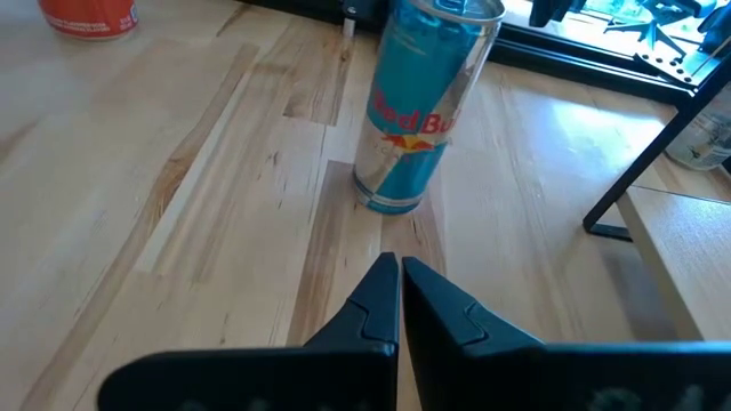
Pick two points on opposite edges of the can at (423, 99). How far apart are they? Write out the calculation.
Real size: about 4.9 cm
Edge pixels: (372, 81), (458, 113)
Size in pixels = sqrt((458 - 372)^2 + (113 - 81)^2) = 92 px
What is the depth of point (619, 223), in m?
0.296
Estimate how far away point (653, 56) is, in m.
0.491
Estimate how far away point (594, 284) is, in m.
0.252
